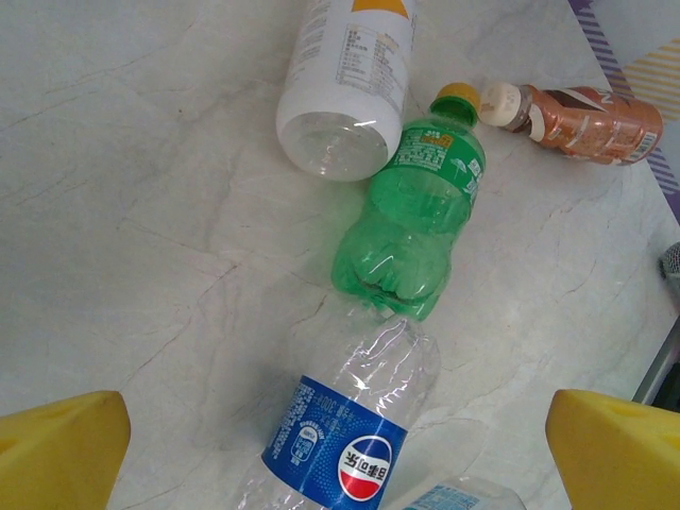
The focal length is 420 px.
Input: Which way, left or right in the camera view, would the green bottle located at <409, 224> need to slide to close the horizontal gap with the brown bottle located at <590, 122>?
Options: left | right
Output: right
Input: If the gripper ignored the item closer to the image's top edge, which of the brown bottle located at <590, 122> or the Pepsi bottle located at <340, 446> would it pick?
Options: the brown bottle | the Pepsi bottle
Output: the Pepsi bottle
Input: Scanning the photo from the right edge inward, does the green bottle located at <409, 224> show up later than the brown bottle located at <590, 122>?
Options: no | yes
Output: yes
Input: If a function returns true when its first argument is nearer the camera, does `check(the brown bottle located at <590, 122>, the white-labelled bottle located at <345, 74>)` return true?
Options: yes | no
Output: no
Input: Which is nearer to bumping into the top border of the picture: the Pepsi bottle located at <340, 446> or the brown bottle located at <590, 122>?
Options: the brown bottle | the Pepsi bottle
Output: the brown bottle
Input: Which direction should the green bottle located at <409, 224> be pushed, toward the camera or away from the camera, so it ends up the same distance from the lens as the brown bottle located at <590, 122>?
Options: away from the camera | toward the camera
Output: away from the camera
